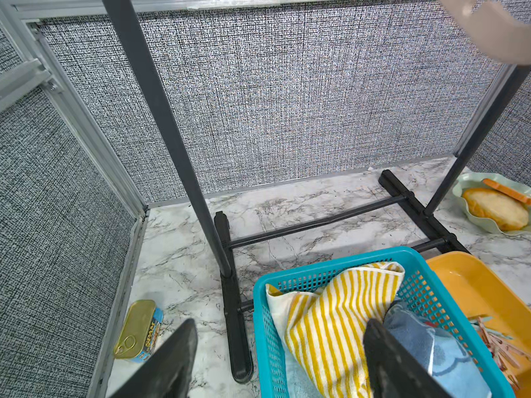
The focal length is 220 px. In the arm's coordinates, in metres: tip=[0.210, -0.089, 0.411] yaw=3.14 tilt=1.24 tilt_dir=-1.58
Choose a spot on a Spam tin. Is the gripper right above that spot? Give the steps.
Spam tin: at (138, 331)
Going straight down, the gripper lands: below the image
Error right in the image: about -0.259 m
Error up in the image: about 0.098 m
Image right, in the arm's axes = (cos(yaw), sin(yaw)) = (cos(3.14), sin(3.14)) = (-1.000, 0.002)
Image up, in the arm's axes = (-sin(yaw), cos(yaw)) = (-0.002, -1.000)
Move = error right * image right + error up * image up = -0.259 * (-1.000, 0.002) + 0.098 * (-0.002, -1.000) = (0.259, -0.099) m
Goal = tip + move = (0.210, -0.089) + (0.259, -0.099) = (0.469, -0.188) m
Length of the move = sqrt(0.259^2 + (-0.099)^2) = 0.277 m
Lined up (within 0.02 m)? 0.277 >= 0.02, so no
